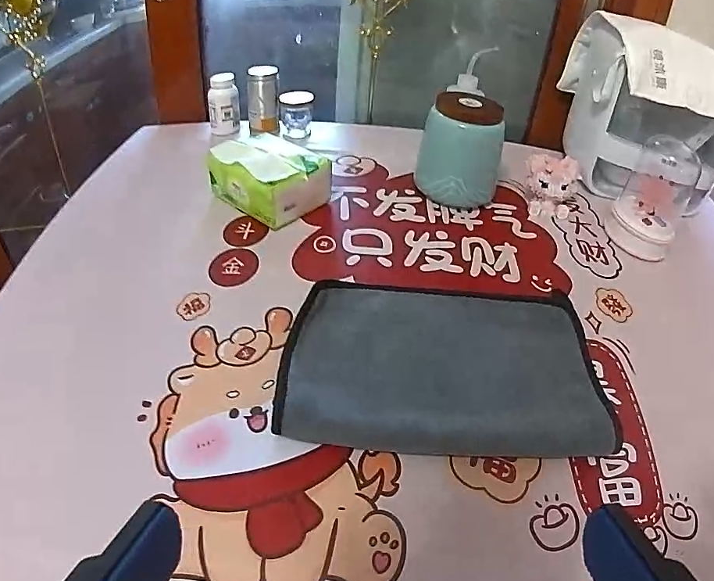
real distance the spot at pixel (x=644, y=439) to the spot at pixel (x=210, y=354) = 0.42 m
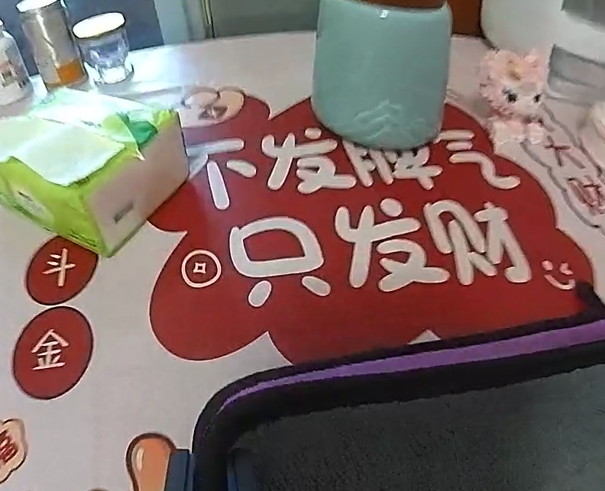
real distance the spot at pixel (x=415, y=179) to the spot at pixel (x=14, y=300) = 0.31 m
